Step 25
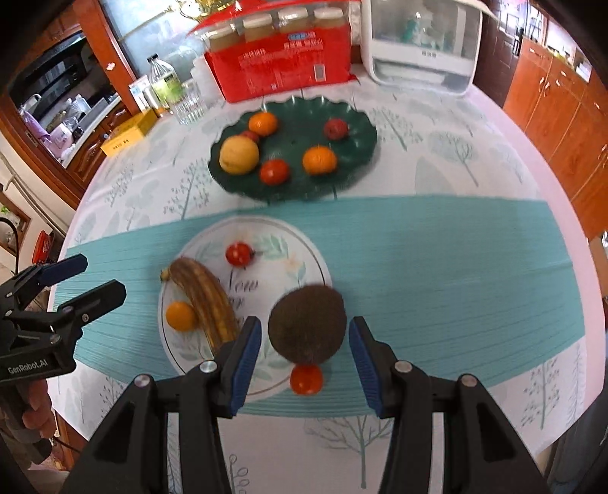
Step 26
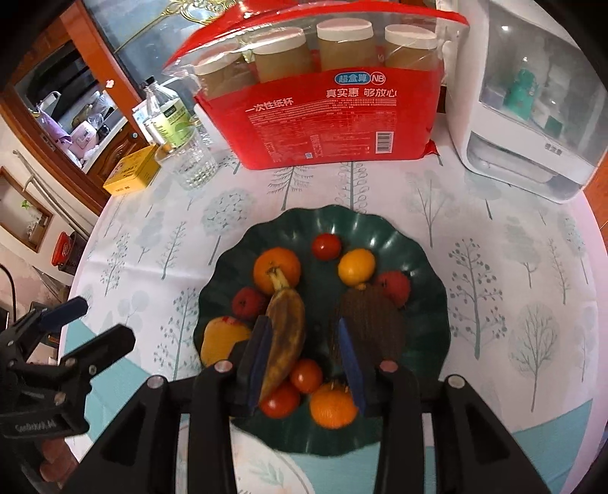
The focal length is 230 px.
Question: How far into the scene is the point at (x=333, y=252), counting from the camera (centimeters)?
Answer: 22.3 centimeters

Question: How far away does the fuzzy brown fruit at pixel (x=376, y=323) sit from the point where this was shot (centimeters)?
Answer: 14.8 centimeters

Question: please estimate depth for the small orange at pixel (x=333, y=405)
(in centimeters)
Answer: 14.9 centimeters

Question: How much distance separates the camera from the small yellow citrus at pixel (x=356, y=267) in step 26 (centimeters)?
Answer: 20.0 centimeters

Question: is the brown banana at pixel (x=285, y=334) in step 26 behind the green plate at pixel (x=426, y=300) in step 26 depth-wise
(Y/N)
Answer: N

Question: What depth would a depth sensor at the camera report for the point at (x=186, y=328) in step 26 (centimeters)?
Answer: 24.5 centimeters

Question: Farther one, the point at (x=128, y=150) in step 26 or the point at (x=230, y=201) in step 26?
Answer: The point at (x=128, y=150) in step 26

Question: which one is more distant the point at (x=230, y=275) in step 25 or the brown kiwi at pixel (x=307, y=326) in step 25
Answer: The point at (x=230, y=275) in step 25

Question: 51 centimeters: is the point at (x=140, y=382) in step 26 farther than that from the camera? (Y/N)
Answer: N

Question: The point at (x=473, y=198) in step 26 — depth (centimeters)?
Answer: 23.4 centimeters

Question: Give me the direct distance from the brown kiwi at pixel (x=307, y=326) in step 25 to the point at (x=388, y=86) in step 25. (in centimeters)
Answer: 51.5 centimeters

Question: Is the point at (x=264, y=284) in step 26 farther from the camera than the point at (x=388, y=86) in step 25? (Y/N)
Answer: N

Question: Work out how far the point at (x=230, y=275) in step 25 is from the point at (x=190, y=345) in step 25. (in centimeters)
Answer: 8.9 centimeters

